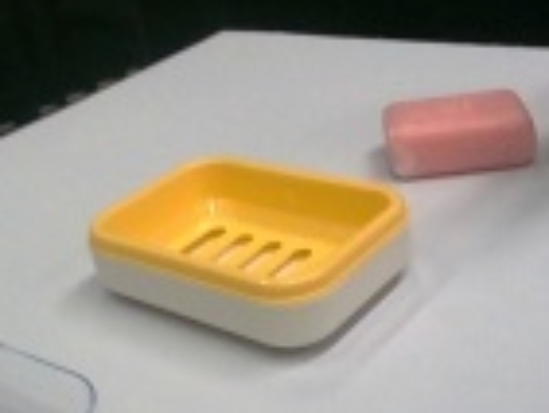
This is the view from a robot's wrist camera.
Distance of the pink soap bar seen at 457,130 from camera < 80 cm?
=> yep
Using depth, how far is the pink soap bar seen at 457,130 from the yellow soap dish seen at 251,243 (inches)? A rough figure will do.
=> 5 in
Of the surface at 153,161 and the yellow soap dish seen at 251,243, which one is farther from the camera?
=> the surface at 153,161
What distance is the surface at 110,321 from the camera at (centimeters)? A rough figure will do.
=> 37 cm
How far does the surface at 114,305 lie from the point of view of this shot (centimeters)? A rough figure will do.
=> 39 cm
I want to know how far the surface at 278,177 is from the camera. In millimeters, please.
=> 408 mm
